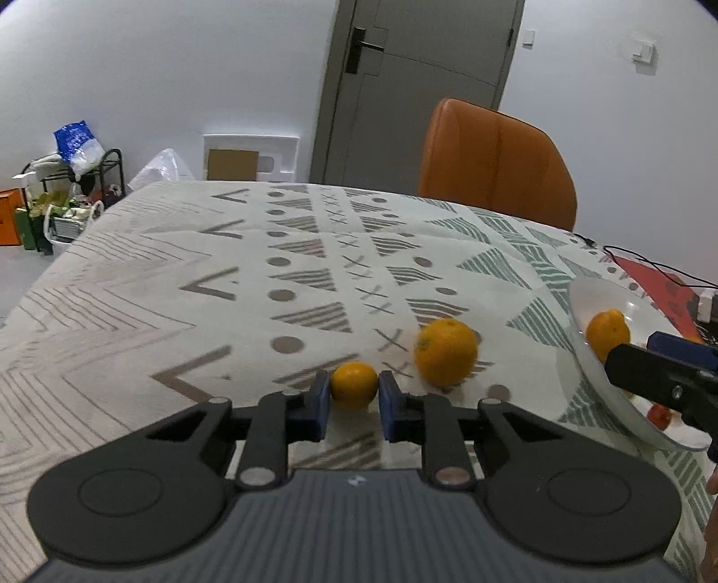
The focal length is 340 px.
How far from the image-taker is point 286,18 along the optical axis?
1.049 metres

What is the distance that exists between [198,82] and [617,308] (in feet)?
5.485

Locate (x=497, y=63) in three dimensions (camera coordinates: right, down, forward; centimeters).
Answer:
(72.1, -120.1, 127.2)

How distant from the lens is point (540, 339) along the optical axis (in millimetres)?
237

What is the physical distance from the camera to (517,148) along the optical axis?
26.83 inches

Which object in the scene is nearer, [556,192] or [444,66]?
[556,192]

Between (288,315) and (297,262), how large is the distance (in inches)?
2.65

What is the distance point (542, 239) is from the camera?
42.4 cm

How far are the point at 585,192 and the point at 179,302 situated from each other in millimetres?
1291

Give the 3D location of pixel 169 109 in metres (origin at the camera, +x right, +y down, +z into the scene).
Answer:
(-0.882, -0.899, 1.208)

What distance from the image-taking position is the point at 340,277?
253 millimetres

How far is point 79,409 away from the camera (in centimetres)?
12.1

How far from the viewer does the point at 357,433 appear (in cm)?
15.7

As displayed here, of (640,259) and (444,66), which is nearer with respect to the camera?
(640,259)

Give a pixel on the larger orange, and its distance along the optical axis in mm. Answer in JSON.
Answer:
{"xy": [445, 358], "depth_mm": 174}

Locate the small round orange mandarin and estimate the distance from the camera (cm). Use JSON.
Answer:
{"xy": [355, 385], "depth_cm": 13.8}

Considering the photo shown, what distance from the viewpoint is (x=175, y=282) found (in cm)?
21.5

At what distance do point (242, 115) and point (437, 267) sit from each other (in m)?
1.439
